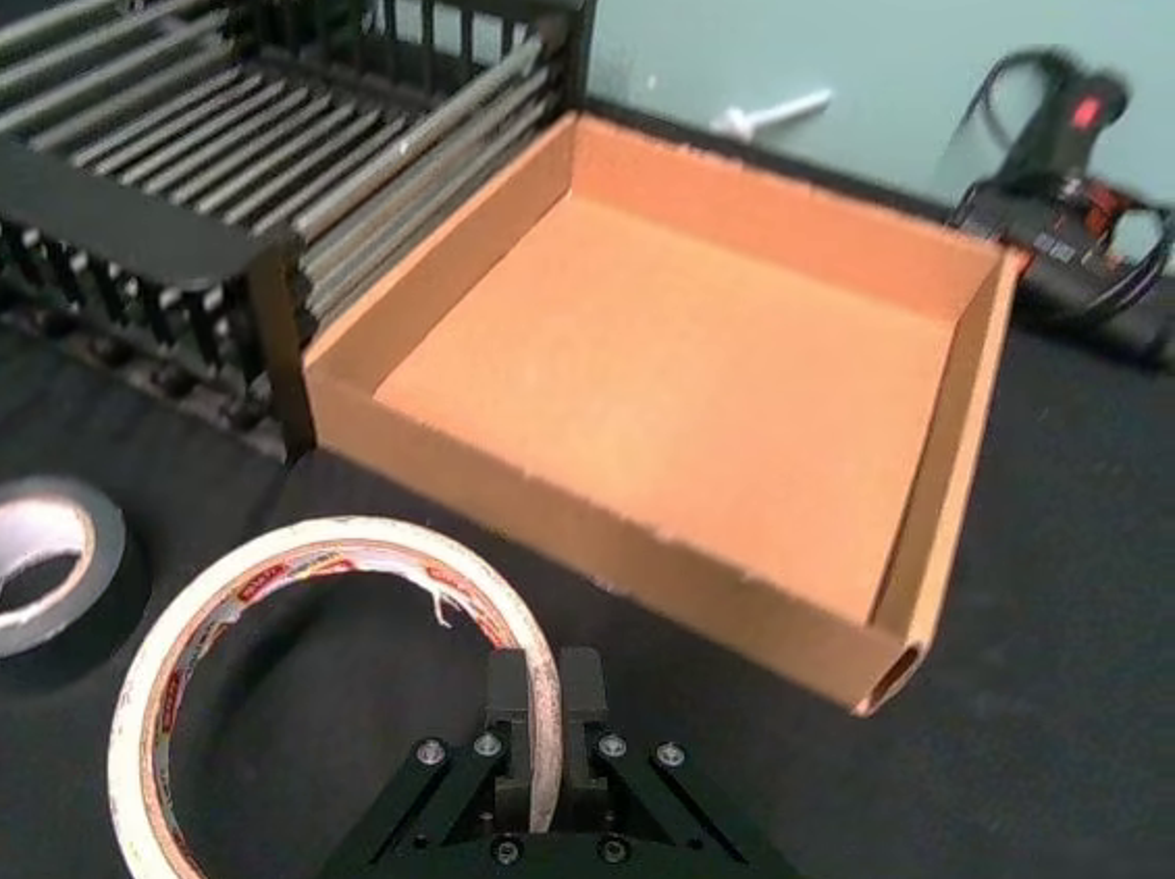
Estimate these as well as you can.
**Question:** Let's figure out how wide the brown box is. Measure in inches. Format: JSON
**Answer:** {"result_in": 8.0}

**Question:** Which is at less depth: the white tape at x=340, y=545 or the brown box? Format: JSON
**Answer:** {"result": "white tape"}

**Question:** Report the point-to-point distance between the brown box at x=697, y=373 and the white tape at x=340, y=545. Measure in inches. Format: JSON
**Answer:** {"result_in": 7.1}

